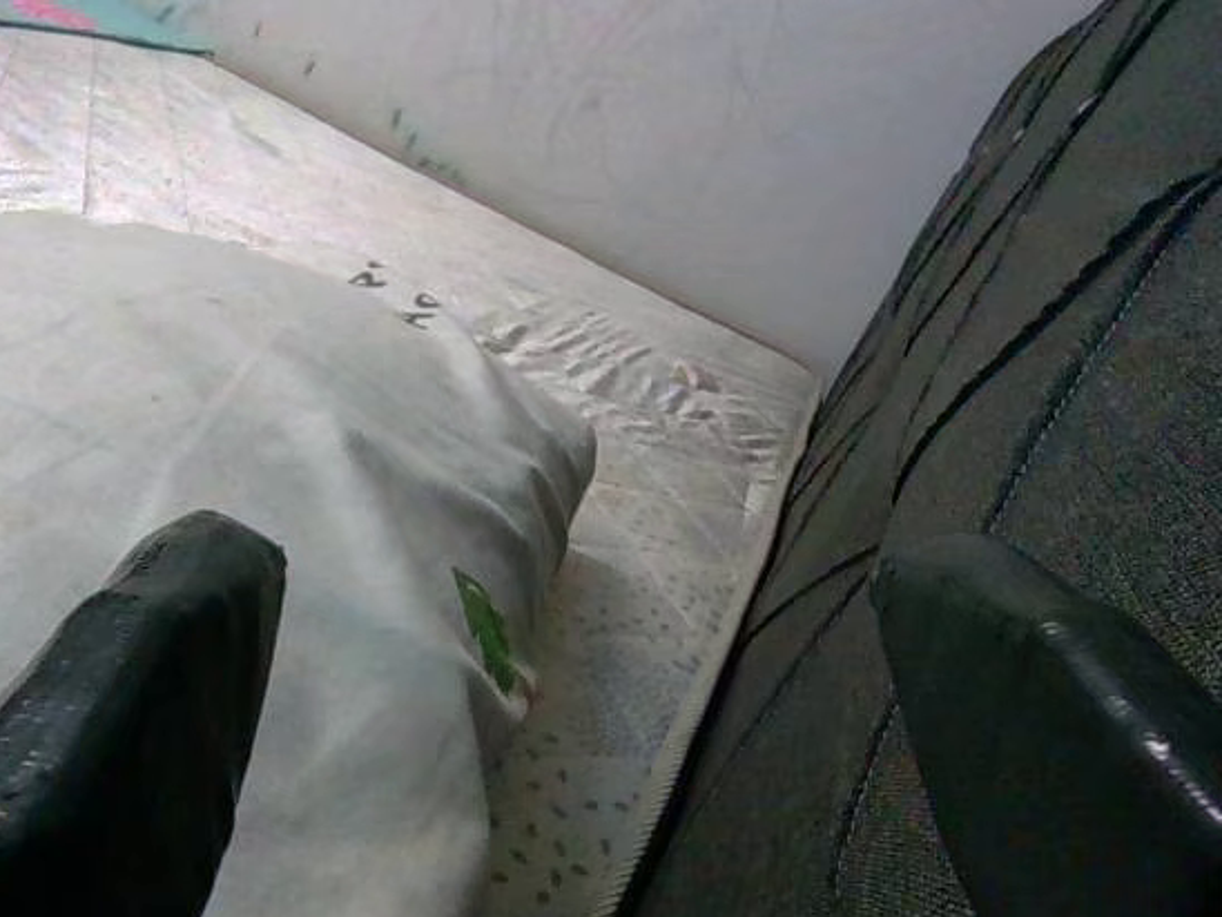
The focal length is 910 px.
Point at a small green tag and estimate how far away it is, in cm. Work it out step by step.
Position in the image: (487, 623)
Edge pixels: (465, 574), (512, 685)
Span in the image = sqrt((512 - 465)^2 + (685 - 574)^2) = 121 px
Real span ≈ 4.1 cm
Depth = focal length * real span / span in the image = 910 * 4.1 / 121 = 30.8 cm
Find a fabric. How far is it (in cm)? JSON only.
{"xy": [30, 389], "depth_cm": 24.8}
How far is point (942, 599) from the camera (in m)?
0.090
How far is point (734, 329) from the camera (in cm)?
131.6
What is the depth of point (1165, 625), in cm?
12.9
